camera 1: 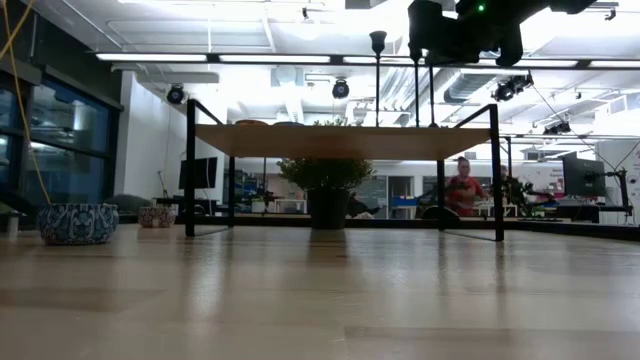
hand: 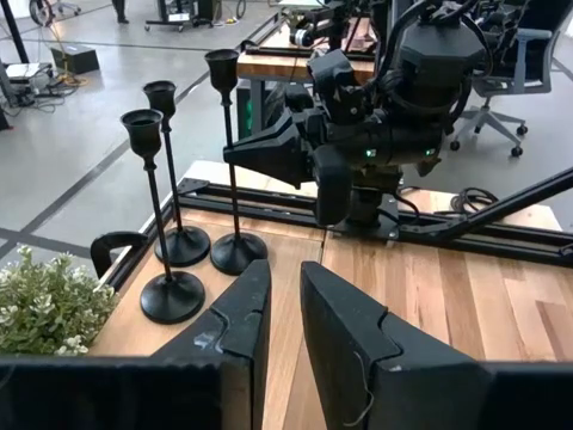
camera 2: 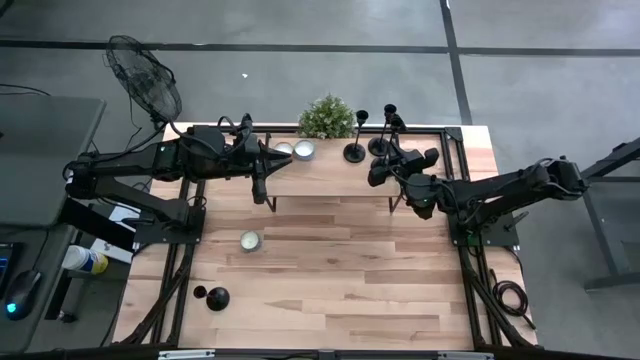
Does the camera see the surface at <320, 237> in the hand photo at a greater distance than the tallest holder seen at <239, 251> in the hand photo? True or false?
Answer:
true
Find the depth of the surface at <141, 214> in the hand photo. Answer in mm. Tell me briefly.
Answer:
Estimated at 2108 millimeters.
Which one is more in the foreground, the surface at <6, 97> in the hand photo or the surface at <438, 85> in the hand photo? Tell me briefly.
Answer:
the surface at <438, 85> in the hand photo
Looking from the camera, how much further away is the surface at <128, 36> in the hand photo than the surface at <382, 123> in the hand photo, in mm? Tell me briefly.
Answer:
4588 millimeters more distance.
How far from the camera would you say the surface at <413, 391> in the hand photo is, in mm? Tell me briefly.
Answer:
Roughly 48 millimeters.
